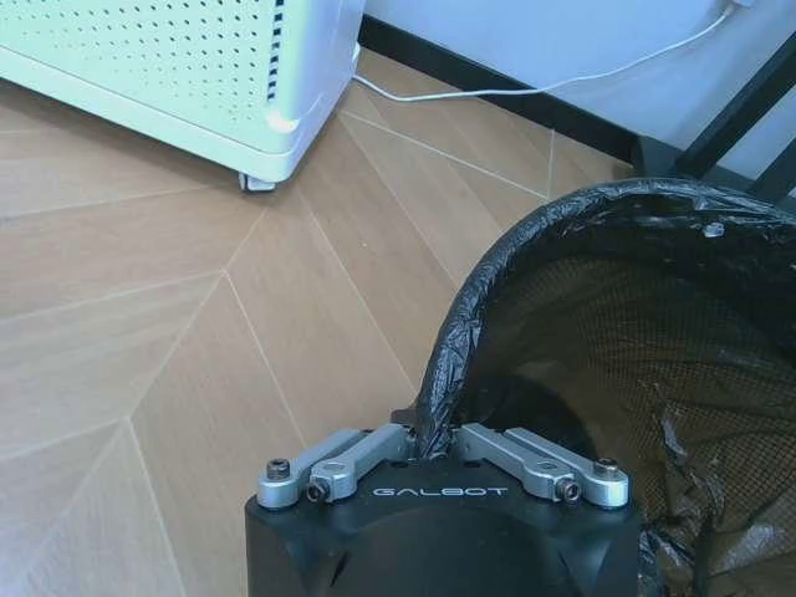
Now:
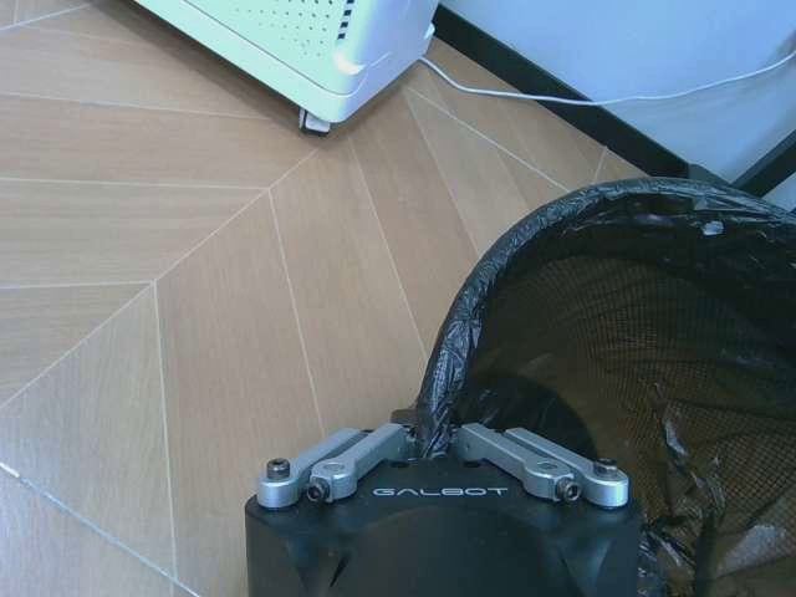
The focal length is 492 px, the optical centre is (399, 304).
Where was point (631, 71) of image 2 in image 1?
[567, 53]
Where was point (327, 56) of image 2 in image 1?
[259, 118]
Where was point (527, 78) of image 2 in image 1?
[463, 75]
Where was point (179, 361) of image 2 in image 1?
[176, 501]
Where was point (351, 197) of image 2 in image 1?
[313, 255]
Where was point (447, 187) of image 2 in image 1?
[408, 217]
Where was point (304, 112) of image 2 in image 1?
[244, 176]
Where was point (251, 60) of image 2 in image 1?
[175, 132]
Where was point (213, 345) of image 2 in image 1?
[208, 470]
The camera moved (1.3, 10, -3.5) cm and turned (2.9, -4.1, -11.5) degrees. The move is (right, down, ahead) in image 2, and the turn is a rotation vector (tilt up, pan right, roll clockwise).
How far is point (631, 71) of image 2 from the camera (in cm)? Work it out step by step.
Same point in image 1: (567, 53)
Lens distortion: small
Without the rotation = (567, 53) rotated by (-2.9, 4.1, 11.5) degrees = (648, 118)
Shift in y = 118 - 71 = 47 px
Pixels from centre = 118 - 304 = -186 px
Depth = (focal length · move down - pixels from centre · move ahead) / shift = (492 · 10 - (-186) · (-3.5)) / 47 = (4920 - 651) / 47 = 4269 / 47 = 90.8 cm
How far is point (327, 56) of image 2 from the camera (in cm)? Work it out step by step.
Same point in image 1: (259, 118)
Lens distortion: small
Without the rotation = (259, 118) rotated by (-2.9, 4.1, 11.5) degrees = (334, 129)
Shift in y = 129 - 56 = 73 px
Pixels from centre = 129 - 304 = -175 px
Depth = (focal length · move down - pixels from centre · move ahead) / shift = (492 · 10 - (-175) · (-3.5)) / 73 = (4920 - 612.5) / 73 = 4307.5 / 73 = 59.0 cm
